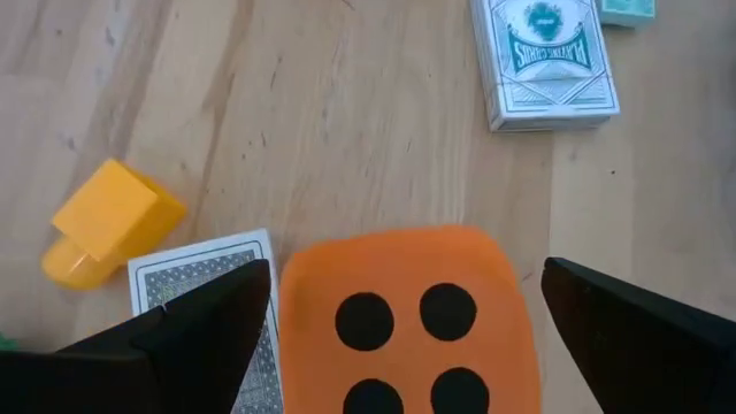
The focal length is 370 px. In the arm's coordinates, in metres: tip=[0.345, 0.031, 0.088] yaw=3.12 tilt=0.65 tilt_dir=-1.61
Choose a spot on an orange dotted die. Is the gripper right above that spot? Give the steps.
Orange dotted die: at (409, 316)
Going straight down, the gripper lands at: (387, 292)
Error right in the picture ≈ 0.001 m
Error up in the picture ≈ -0.013 m
Picture right, in the arm's axes = (cos(yaw), sin(yaw)) = (cos(3.12), sin(3.12)) = (-1.000, 0.022)
Picture up, in the arm's axes = (-sin(yaw), cos(yaw)) = (-0.022, -1.000)
Move = error right × picture right + error up × picture up = 0.001 × (-1.000, 0.022) + (-0.013) × (-0.022, -1.000) = (-0.001, 0.013) m
Goal = tip + move = (0.345, 0.031) + (-0.001, 0.013) = (0.344, 0.044) m
Distance to move = √((-0.001)² + 0.013²) = 0.013 m
Lined up (within 0.02 m)? 0.013 < 0.02, so yes
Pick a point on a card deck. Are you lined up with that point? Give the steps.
Card deck: at (179, 277)
Going straight down, the gripper lands at: (387, 292)
Error right in the picture ≈ -0.096 m
Error up in the picture ≈ 0.004 m
Picture right, in the arm's axes = (cos(yaw), sin(yaw)) = (cos(3.12), sin(3.12)) = (-1.000, 0.022)
Picture up, in the arm's axes = (-sin(yaw), cos(yaw)) = (-0.022, -1.000)
Move = error right × picture right + error up × picture up = -0.096 × (-1.000, 0.022) + 0.004 × (-0.022, -1.000) = (0.096, -0.006) m
Goal = tip + move = (0.345, 0.031) + (0.096, -0.006) = (0.441, 0.025) m
Distance to move = √(0.096² + (-0.006)²) = 0.096 m
Lined up (within 0.02 m)? 0.096 ≥ 0.02, so no
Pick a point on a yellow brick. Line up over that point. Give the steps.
Yellow brick: at (106, 219)
Going straight down, the gripper lands at: (387, 292)
Error right in the picture ≈ -0.125 m
Error up in the picture ≈ 0.027 m
Picture right, in the arm's axes = (cos(yaw), sin(yaw)) = (cos(3.12), sin(3.12)) = (-1.000, 0.022)
Picture up, in the arm's axes = (-sin(yaw), cos(yaw)) = (-0.022, -1.000)
Move = error right × picture right + error up × picture up = -0.125 × (-1.000, 0.022) + 0.027 × (-0.022, -1.000) = (0.124, -0.030) m
Goal = tip + move = (0.345, 0.031) + (0.124, -0.030) = (0.469, 0.001) m
Distance to move = √(0.124² + (-0.030)²) = 0.128 m
Lined up before moving (within 0.02 m)? 0.128 ≥ 0.02, so no
